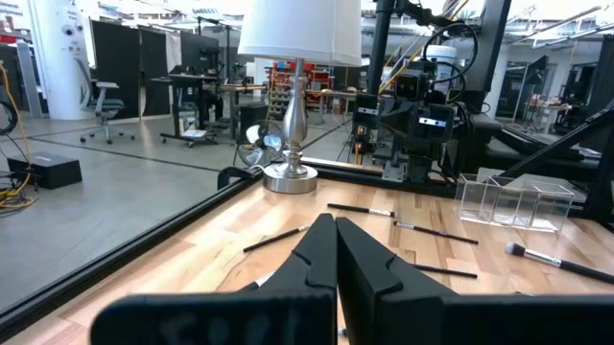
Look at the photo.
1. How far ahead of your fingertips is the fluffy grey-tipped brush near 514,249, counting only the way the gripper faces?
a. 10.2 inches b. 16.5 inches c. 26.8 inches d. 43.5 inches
a
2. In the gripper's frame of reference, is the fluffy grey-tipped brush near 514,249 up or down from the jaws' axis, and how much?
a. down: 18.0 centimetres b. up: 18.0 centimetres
a
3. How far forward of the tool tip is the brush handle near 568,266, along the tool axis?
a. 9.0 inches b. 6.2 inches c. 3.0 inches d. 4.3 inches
a
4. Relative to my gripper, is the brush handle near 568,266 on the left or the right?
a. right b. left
a
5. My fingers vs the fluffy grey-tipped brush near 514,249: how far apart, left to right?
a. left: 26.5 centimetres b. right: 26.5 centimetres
b
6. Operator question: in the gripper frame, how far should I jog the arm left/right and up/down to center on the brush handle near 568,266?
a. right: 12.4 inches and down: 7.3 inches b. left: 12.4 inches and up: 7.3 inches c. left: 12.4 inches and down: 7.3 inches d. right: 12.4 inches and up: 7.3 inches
a
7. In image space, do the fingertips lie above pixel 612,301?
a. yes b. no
a
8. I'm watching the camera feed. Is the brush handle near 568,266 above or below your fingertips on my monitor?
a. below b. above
a
